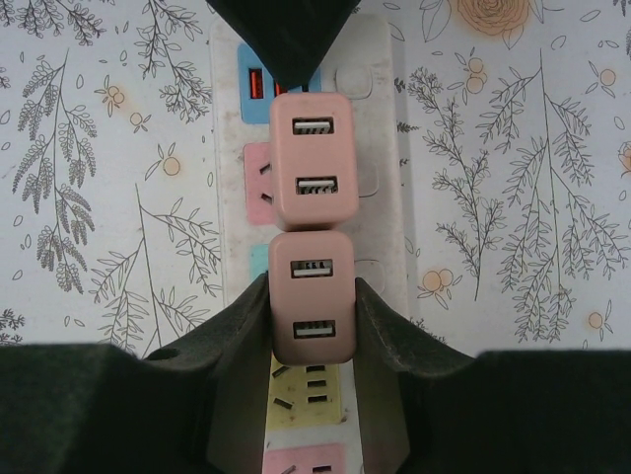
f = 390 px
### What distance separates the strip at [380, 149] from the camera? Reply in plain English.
The camera is 16 centimeters from the strip at [380, 149].

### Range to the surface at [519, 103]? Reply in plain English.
Roughly 21 centimeters.

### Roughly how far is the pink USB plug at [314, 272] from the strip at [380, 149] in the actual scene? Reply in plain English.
Estimated: 7 centimeters.

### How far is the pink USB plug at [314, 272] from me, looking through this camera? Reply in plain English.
The pink USB plug at [314, 272] sits about 12 centimeters away.

